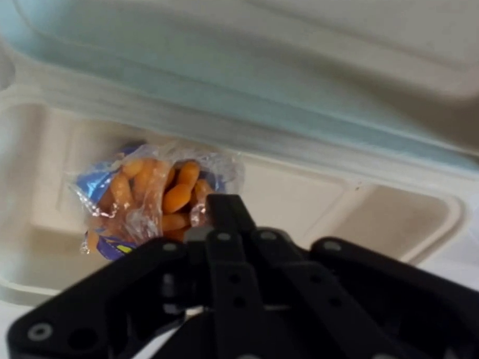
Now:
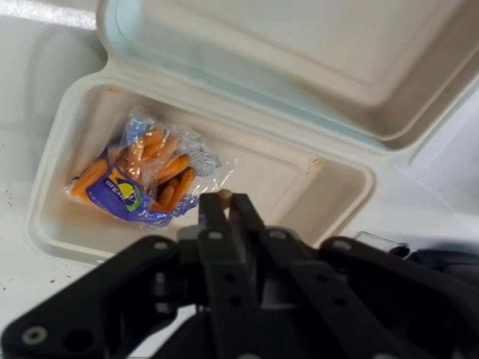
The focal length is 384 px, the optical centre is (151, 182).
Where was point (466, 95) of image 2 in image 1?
out of view
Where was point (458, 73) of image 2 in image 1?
out of view
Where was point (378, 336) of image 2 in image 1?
on the gripper
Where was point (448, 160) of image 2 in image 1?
out of view
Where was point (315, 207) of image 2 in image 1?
hidden
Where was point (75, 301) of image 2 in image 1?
on the gripper
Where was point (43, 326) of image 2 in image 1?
on the gripper
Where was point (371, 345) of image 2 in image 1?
on the gripper
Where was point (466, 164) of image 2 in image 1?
out of view
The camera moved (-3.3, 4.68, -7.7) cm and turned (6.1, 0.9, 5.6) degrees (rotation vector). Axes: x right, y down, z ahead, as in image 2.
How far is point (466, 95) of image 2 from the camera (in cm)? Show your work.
In image 1: out of view, so can't triangulate
Estimated depth ≈ 24.9 cm
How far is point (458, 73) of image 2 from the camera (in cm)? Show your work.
In image 1: out of view, so can't triangulate
Estimated depth ≈ 24.8 cm
